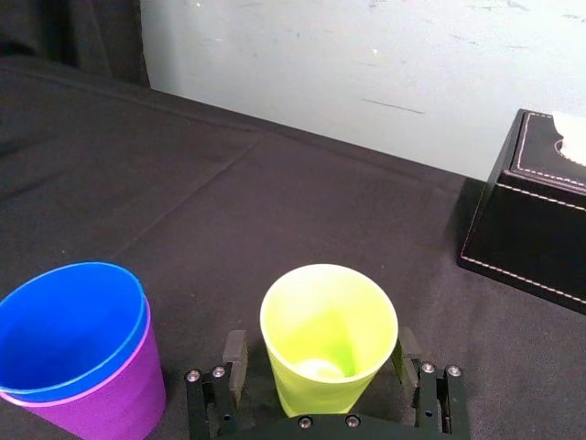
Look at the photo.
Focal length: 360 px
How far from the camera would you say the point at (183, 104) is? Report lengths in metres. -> 0.538
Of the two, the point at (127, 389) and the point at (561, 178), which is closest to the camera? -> point at (127, 389)
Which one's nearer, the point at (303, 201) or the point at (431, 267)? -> point at (431, 267)
